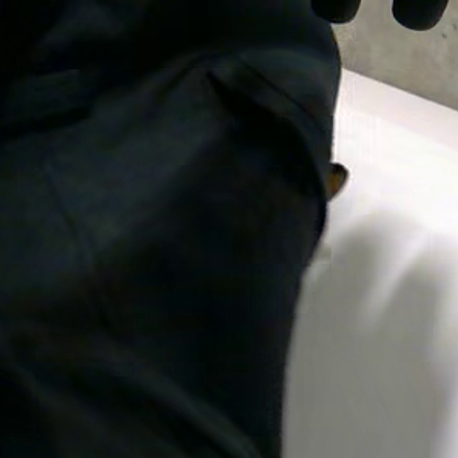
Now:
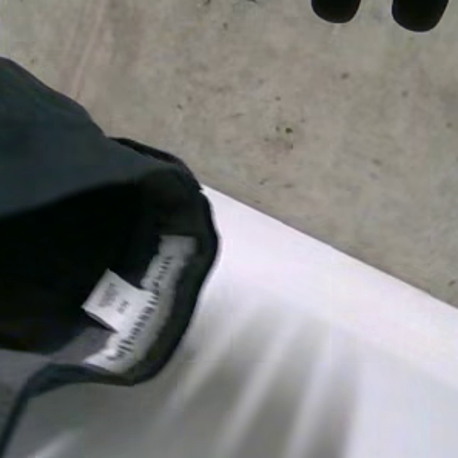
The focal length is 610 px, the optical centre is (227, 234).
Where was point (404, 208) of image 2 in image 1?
out of view
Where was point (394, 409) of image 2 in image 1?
out of view
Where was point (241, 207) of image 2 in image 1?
out of view
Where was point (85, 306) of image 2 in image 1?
moved
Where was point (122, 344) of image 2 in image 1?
moved
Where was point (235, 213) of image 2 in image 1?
out of view
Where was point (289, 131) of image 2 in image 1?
out of view
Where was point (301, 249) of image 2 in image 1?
out of view
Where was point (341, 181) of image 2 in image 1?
out of view
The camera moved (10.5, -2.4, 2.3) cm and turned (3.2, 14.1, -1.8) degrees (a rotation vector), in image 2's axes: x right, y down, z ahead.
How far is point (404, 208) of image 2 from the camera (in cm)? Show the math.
Match in image 1: out of view, so can't triangulate
Estimated depth ≈ 52.6 cm
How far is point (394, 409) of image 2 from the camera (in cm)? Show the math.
Match in image 1: out of view, so can't triangulate
Estimated depth ≈ 30.5 cm
